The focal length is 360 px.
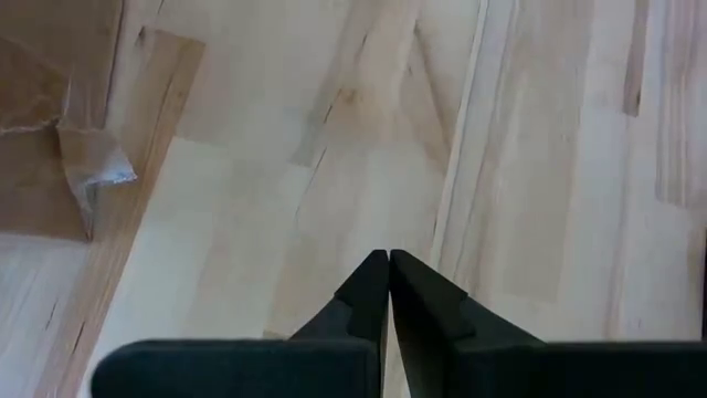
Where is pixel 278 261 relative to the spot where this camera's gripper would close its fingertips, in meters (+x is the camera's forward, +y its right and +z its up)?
(0.123, -0.061, -0.019)

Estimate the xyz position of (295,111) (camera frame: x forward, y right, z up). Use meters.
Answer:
(0.252, -0.043, 0.065)

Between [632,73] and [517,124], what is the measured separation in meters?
0.117

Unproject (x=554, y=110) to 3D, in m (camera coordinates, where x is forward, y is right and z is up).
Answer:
(0.276, 0.153, 0.073)

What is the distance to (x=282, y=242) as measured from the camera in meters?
0.235

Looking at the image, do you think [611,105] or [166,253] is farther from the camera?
[611,105]

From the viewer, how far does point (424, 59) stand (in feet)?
0.887

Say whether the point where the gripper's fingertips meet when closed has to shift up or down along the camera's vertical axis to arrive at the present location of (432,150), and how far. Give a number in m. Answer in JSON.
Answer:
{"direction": "up", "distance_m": 0.057}

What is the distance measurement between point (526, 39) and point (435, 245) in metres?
0.185

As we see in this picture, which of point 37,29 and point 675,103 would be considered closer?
point 37,29

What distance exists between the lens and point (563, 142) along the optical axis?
272mm

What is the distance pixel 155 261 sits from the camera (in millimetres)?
224

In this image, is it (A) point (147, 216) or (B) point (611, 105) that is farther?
(B) point (611, 105)

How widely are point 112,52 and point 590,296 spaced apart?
375mm

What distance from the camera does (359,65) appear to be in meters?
0.264

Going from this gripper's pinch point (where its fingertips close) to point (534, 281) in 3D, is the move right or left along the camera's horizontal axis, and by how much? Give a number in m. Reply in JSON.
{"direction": "right", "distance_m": 0.114}

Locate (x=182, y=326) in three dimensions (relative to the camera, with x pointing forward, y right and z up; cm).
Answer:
(22.0, -10.7, -7.6)

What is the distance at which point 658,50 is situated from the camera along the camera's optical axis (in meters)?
0.298

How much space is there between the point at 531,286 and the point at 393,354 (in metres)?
0.108

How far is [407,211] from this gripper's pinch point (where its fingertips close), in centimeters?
14.1

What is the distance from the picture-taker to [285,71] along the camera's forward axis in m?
0.256

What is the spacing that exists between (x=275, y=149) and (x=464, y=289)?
0.160m

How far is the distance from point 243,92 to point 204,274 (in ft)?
0.415

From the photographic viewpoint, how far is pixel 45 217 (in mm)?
220

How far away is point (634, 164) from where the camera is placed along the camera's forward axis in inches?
10.85
